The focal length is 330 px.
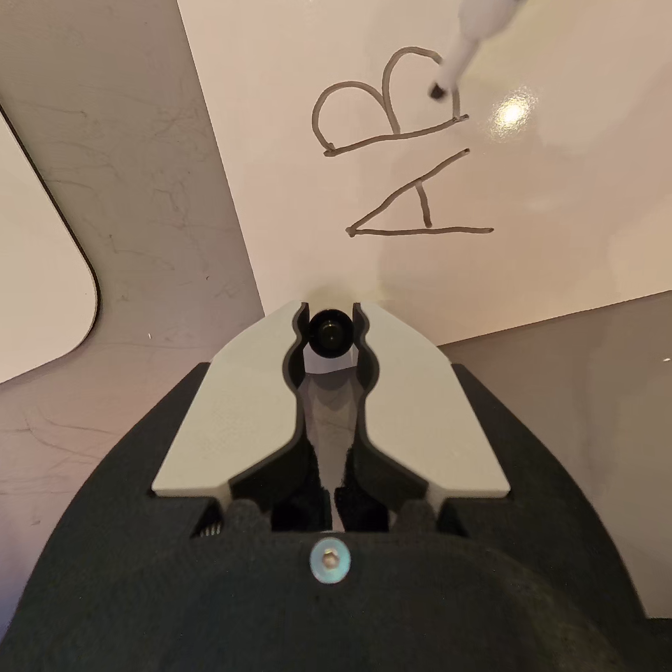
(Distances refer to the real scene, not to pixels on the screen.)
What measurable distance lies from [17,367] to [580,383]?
25.9cm

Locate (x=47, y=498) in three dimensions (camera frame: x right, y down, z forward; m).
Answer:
(-0.140, 0.078, 0.159)

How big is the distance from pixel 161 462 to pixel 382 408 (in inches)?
1.92

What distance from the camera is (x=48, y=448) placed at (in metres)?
0.154

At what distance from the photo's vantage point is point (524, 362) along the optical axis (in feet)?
0.522

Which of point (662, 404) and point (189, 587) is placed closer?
point (189, 587)

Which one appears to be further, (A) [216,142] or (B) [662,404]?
(B) [662,404]

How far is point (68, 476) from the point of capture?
0.157 meters

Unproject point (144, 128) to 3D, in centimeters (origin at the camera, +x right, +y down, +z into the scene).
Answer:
(-7.7, -8.3, 13.1)

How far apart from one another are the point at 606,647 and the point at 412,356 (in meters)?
0.065

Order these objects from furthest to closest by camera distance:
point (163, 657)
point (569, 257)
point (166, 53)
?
point (569, 257), point (166, 53), point (163, 657)

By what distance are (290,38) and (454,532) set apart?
170 mm

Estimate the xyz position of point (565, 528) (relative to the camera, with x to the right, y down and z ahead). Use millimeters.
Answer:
(39, 33, 58)

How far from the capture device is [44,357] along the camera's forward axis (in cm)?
14.4

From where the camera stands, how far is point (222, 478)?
0.209ft

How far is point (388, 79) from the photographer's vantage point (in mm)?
132

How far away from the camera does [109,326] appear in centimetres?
14.6

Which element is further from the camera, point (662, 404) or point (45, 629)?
point (662, 404)

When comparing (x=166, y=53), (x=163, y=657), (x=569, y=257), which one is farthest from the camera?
(x=569, y=257)

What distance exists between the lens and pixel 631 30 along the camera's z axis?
0.133m

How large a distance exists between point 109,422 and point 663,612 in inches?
12.40

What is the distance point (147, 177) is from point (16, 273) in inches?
2.70

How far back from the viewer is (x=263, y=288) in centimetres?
14.6
